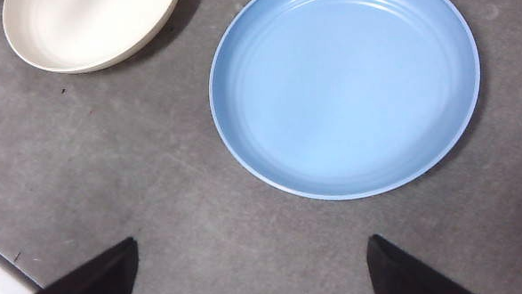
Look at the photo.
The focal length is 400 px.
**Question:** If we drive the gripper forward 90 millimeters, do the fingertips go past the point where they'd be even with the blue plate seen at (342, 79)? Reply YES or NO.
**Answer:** NO

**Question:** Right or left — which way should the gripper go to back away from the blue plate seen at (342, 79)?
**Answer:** left

